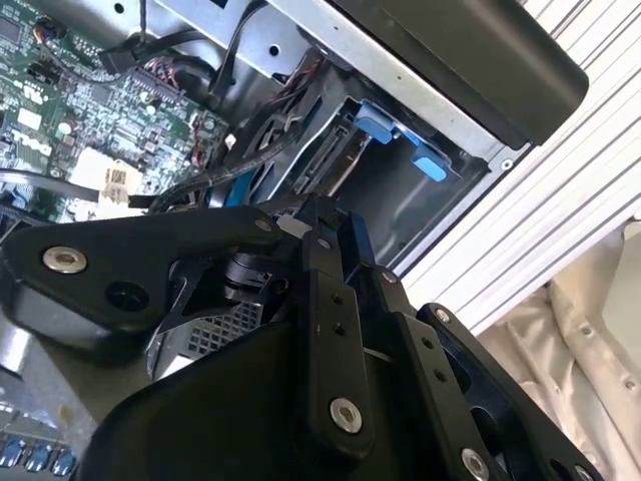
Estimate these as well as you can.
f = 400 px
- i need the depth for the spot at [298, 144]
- About 0.187 metres
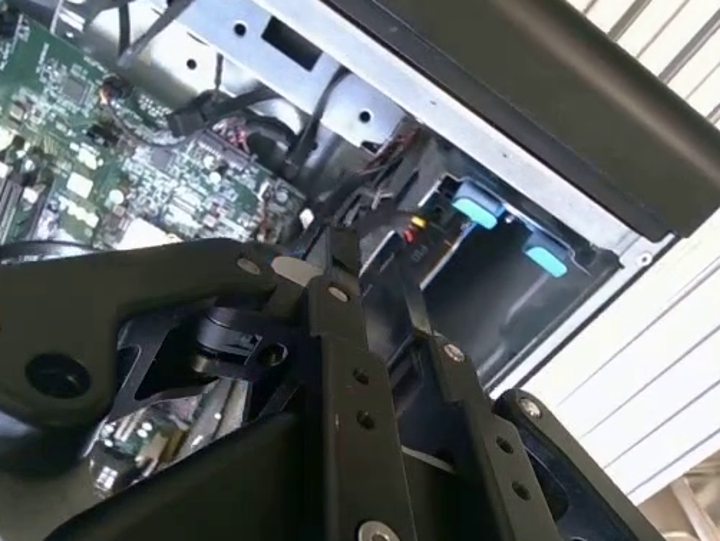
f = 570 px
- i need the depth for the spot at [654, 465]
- About 0.467 metres
